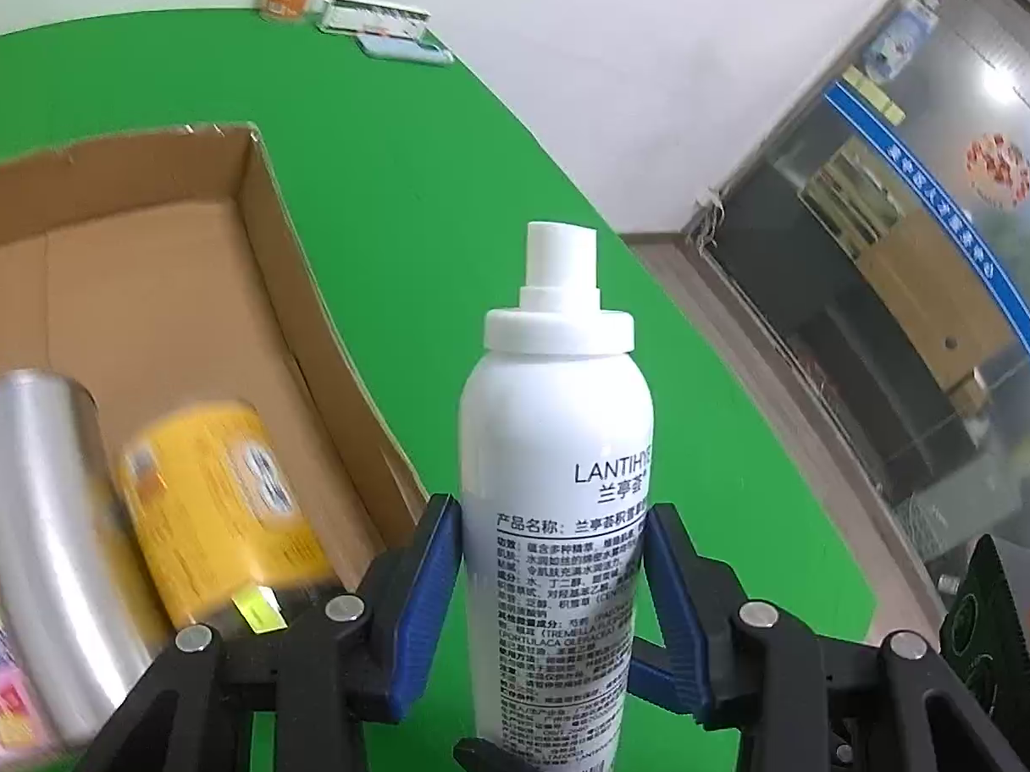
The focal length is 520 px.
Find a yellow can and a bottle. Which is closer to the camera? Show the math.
Yellow can: at (235, 484), depth ≈ 20.8 cm
Bottle: at (555, 408), depth ≈ 11.0 cm
Comparison: 11.0 < 20.8
Closer: bottle
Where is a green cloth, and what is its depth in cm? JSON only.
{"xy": [413, 186], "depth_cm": 54.9}
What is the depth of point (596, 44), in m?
1.133
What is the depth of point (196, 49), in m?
0.502
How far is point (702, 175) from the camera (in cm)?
207.8
